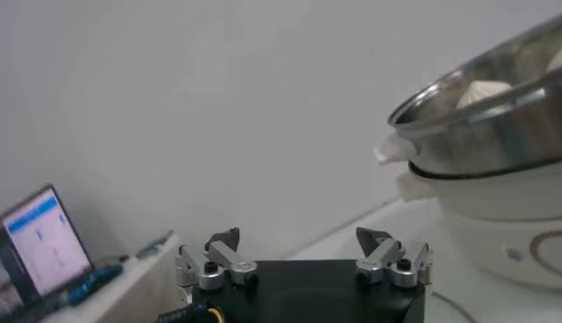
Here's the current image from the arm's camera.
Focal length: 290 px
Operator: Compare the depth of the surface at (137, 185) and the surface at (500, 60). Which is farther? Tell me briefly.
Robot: That would be the surface at (137, 185).
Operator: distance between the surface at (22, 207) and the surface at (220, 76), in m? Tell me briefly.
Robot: Straight line: 0.607 m.
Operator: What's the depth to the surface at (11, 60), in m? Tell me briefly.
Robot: Estimated at 0.732 m.
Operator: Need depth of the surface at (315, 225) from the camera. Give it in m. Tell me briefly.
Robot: About 0.741 m from the camera.
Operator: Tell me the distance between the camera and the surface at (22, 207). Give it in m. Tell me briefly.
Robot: I'd say 0.734 m.
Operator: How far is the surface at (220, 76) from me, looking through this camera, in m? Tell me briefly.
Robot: 0.689 m.
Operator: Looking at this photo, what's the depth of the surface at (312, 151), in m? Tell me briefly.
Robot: Close to 0.704 m.
